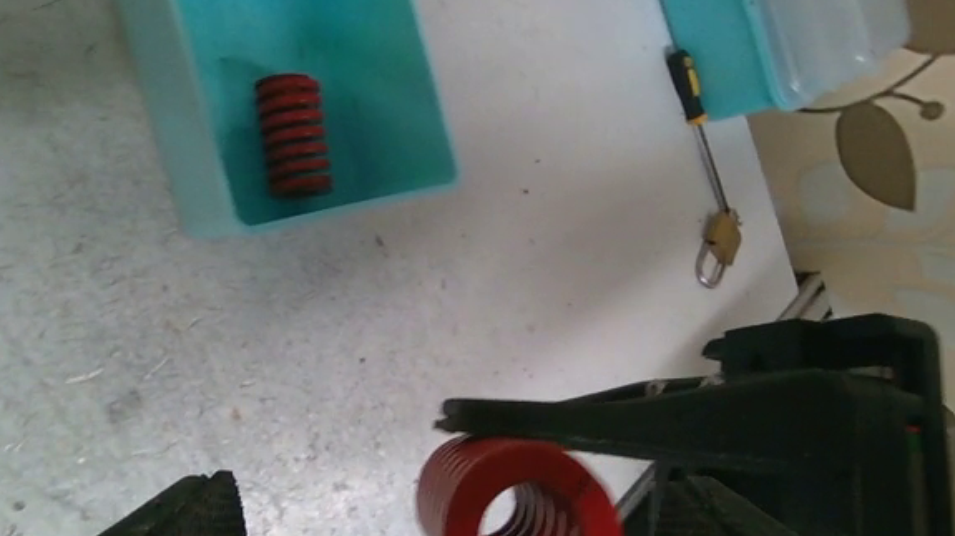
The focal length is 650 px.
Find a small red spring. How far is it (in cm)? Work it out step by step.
Position in the image: (288, 97)
Opposite edges: (285, 75), (301, 197)
Span in pixels = sqrt((301 - 285)^2 + (197 - 75)^2) = 123 px
True span: about 5.4 cm
Distance = focal length * true span / span in pixels = 650 * 5.4 / 123 = 28.5 cm
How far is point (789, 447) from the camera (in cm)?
12.2
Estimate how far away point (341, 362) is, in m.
0.322
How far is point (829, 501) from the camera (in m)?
0.121
